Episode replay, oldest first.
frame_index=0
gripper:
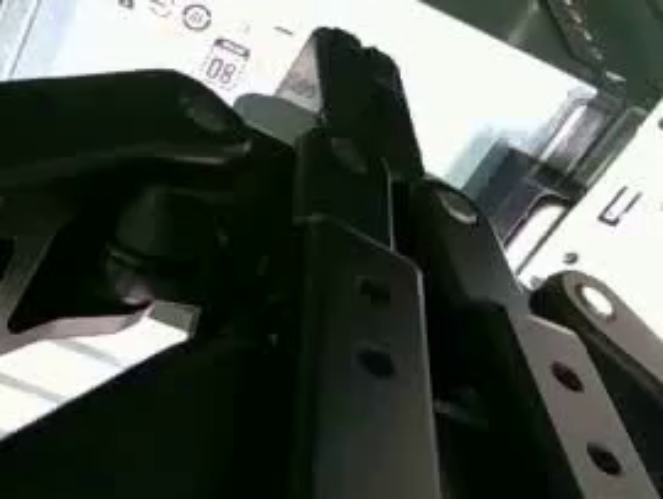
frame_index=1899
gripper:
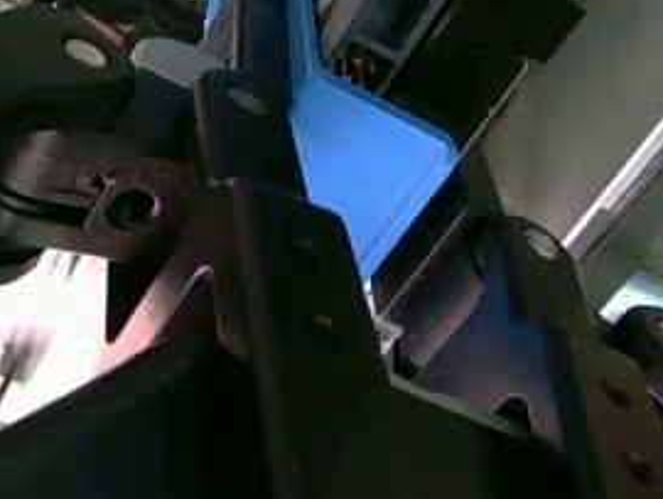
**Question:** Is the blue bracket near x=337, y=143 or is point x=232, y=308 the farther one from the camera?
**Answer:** The blue bracket near x=337, y=143

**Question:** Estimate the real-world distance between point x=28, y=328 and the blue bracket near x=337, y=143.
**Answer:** Approximately 47.9cm

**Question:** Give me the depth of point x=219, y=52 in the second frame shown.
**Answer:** Approximately 13.9cm

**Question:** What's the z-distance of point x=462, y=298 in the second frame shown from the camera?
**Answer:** Approximately 12.9cm

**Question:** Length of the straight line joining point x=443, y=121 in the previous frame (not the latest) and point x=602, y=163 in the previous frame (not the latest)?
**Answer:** Approximately 3.8cm

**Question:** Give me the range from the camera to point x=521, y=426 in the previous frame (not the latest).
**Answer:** Approximately 8.9cm

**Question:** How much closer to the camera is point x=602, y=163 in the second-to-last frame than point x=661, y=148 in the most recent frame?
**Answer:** 10.3cm

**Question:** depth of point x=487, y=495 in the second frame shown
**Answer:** Approximately 8.6cm

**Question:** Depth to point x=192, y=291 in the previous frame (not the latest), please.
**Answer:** Approximately 11.5cm

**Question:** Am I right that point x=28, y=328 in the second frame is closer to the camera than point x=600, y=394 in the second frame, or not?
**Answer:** No

